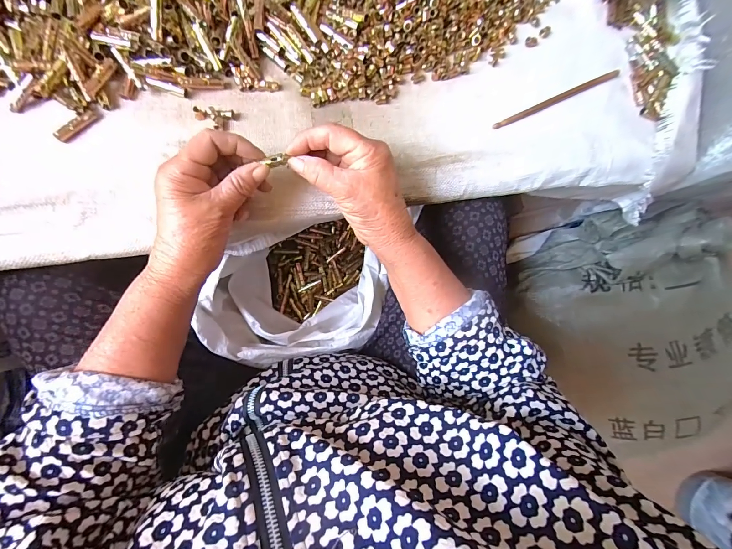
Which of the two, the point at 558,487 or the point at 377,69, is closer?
the point at 558,487

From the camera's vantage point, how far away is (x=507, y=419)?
254 millimetres

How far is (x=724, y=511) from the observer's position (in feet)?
3.568

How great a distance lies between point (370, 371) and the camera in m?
0.355

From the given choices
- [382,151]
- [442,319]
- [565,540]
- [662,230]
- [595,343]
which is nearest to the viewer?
[565,540]

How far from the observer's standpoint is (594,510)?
0.167 metres

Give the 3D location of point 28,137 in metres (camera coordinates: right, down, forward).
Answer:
(-0.317, -0.128, 0.303)

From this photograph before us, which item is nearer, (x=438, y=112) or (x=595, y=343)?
(x=438, y=112)

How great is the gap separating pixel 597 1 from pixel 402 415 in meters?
0.538

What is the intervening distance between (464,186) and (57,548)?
1.371 feet

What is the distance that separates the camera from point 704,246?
1.778ft

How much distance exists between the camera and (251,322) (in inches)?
17.35

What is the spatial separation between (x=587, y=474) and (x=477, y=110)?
0.352 metres

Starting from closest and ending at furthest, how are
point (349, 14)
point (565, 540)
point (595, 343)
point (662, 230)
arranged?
point (565, 540) < point (349, 14) < point (662, 230) < point (595, 343)

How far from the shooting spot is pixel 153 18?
0.296 meters

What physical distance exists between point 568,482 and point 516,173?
0.290 m

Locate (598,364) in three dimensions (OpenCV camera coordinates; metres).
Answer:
(0.452, 0.175, 0.626)

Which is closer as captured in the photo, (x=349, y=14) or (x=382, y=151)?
(x=382, y=151)

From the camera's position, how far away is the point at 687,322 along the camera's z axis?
24.20 inches

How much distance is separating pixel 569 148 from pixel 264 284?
0.447 m

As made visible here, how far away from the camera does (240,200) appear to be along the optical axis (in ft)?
0.860

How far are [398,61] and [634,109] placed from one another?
29.1 cm

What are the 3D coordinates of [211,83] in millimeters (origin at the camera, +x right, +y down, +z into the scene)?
(-156, -193, 326)
